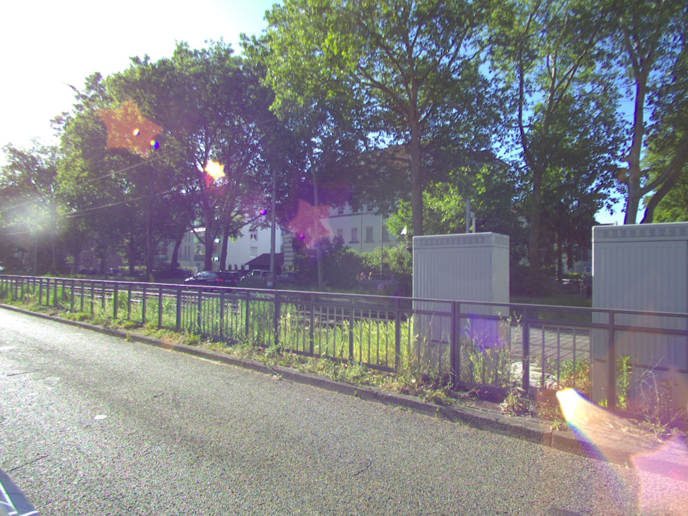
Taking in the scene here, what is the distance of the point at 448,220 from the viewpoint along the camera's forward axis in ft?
147

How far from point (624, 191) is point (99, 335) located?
23.3m

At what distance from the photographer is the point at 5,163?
58.9m

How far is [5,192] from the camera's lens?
56939mm

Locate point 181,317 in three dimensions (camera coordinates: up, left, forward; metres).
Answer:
(-1.30, 3.63, 9.80)

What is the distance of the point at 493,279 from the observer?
4.67 meters

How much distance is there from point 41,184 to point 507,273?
217ft

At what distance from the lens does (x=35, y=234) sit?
70303mm

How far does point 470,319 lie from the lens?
4745mm

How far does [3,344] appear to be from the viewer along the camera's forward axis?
8013 mm

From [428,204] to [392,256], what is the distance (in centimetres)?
647

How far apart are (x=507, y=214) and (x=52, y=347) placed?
34.9 m

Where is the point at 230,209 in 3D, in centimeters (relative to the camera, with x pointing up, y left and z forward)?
(474, 1135, 4381)

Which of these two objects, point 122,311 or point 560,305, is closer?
point 560,305

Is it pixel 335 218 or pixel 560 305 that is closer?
pixel 560 305

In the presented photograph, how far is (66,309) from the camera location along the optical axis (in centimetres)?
1203

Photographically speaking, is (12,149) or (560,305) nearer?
(560,305)

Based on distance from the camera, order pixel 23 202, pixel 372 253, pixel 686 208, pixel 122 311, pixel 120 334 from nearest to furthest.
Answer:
pixel 120 334 < pixel 122 311 < pixel 686 208 < pixel 372 253 < pixel 23 202

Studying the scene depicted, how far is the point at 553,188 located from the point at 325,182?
15.9 meters

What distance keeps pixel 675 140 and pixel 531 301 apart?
58.9ft

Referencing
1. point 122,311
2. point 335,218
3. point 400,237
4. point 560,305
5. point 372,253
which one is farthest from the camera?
point 335,218

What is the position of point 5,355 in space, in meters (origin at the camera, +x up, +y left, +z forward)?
(-1.52, 5.43, 6.99)

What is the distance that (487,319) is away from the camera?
4655 millimetres
